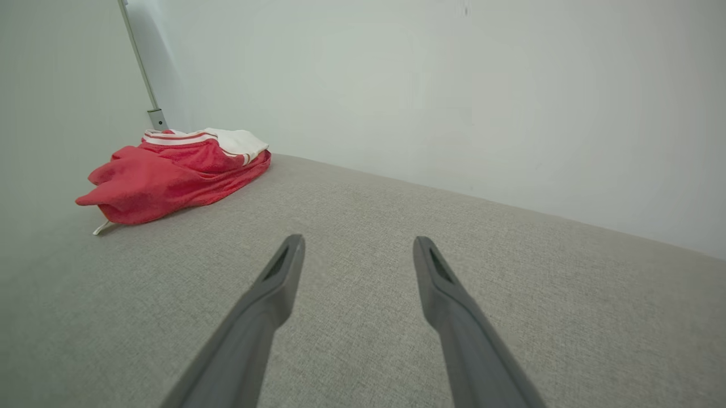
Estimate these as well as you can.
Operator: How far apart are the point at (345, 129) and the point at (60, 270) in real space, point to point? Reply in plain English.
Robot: 22 inches or so.
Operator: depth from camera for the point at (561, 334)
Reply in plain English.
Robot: That's 7 inches.
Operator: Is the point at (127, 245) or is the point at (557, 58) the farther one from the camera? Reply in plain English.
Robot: The point at (557, 58).
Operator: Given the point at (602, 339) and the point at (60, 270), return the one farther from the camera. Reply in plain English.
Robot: The point at (60, 270).
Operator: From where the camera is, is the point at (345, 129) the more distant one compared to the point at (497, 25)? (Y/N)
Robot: Y
